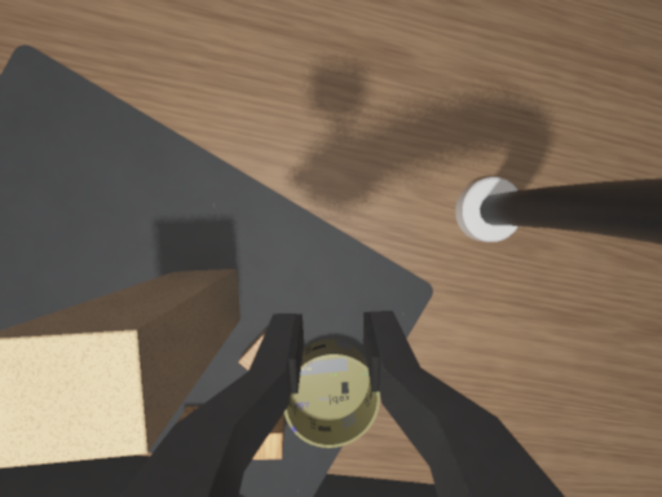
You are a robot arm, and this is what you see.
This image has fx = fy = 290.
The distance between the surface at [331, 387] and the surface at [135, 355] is 315 millimetres.
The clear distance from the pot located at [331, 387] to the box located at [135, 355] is 93 millimetres.
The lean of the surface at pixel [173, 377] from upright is 0°.
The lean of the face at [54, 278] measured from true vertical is 90°.
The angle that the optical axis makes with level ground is 83°.
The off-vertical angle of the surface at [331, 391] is 90°.
